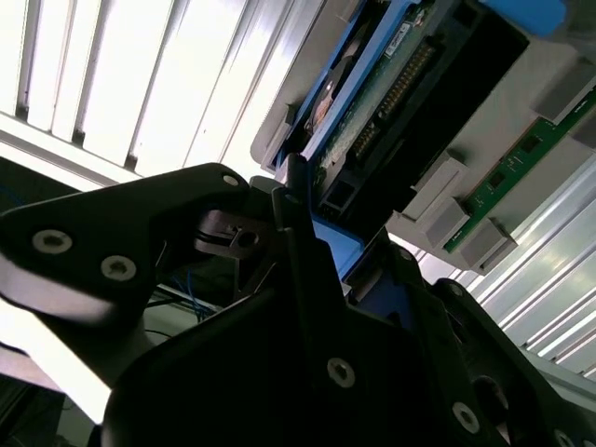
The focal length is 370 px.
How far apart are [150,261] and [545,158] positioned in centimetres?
27.4

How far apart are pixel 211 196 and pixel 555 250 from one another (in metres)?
0.312

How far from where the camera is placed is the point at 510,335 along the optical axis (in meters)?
0.354

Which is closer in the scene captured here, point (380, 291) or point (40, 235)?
point (40, 235)

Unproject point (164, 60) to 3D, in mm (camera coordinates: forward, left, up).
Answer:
(238, 87, 105)

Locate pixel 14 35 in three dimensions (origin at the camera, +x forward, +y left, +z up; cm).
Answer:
(23.3, 18.1, 11.9)

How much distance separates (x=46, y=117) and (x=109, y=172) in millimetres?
55

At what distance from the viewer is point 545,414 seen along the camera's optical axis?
8.2cm

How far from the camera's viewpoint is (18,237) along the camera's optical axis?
0.217 feet

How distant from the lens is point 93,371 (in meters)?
0.062

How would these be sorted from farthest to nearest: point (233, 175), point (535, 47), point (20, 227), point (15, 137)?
1. point (15, 137)
2. point (535, 47)
3. point (233, 175)
4. point (20, 227)

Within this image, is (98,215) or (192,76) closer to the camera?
(98,215)

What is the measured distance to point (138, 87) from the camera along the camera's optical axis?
248 millimetres

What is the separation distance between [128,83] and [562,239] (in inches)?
13.74

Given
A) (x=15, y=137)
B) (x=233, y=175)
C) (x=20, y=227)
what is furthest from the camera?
(x=15, y=137)

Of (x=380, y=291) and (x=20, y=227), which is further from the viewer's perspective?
(x=380, y=291)

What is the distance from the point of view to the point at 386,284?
11.2cm

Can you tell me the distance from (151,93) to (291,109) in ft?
0.320

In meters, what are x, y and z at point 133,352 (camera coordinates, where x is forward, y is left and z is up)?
(0.067, 0.030, -0.024)

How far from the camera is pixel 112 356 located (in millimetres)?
65

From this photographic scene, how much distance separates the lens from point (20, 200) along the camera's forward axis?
1.258m

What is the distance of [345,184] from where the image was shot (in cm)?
11.7

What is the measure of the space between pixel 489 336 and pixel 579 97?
18.9 centimetres
